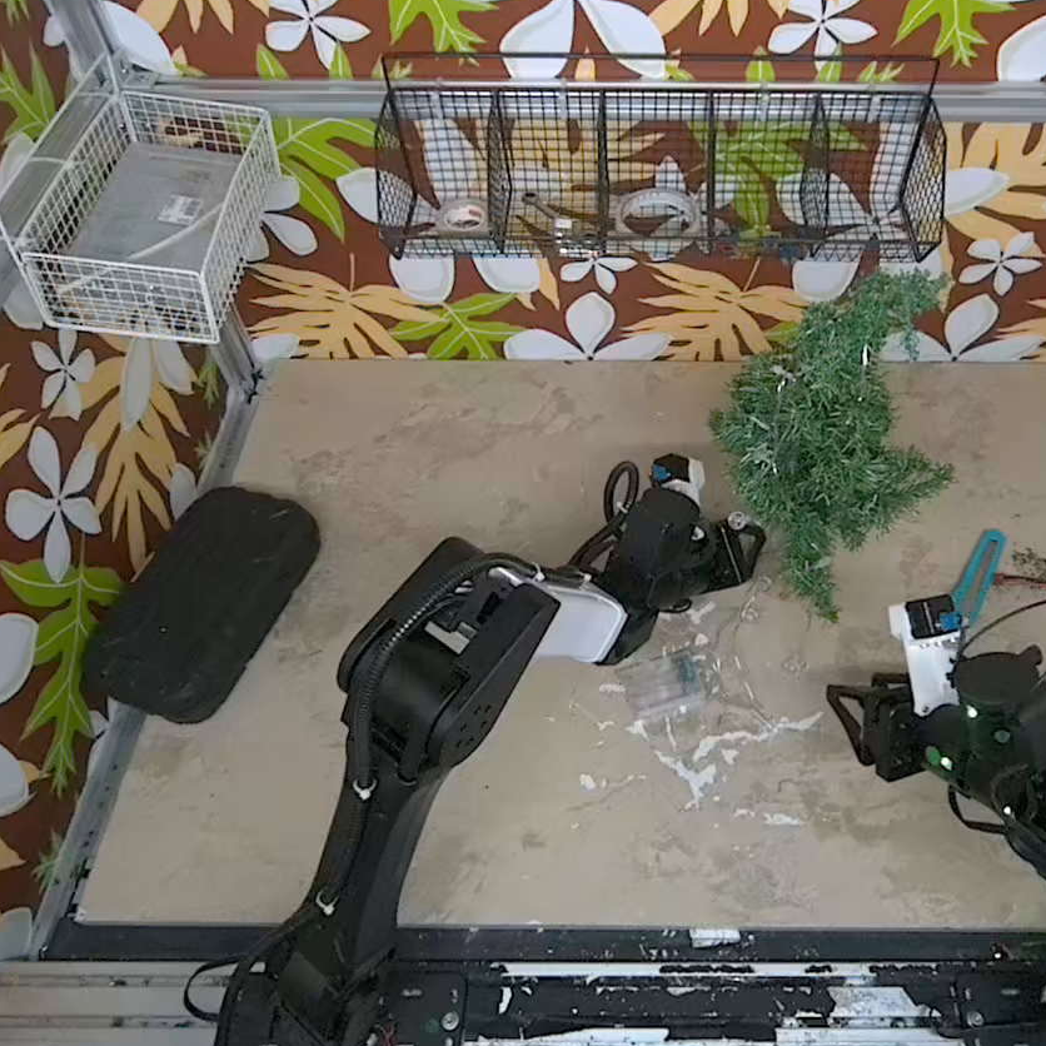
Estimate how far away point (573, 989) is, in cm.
77.9
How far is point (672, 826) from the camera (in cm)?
86.2
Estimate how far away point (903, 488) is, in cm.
89.7
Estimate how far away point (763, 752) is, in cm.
90.4
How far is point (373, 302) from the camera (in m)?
1.188
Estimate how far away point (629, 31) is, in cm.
91.2
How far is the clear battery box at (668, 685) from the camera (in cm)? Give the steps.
Edge pixels: (624, 697), (713, 673)
True size ≈ 9.4 cm
Size in the image = √((713 - 624)² + (697 - 673)²) = 92 px
Focal length ≈ 920 px
Depth = focal length × true size / size in the image = 920 × 9.4 / 92 = 94.0 cm
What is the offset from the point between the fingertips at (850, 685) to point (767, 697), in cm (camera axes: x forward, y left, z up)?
10.4, 6.1, -3.8
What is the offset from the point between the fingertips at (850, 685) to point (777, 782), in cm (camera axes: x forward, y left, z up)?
4.7, 5.9, -10.6
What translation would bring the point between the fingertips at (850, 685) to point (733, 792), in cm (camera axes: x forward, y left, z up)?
3.9, 10.3, -11.3
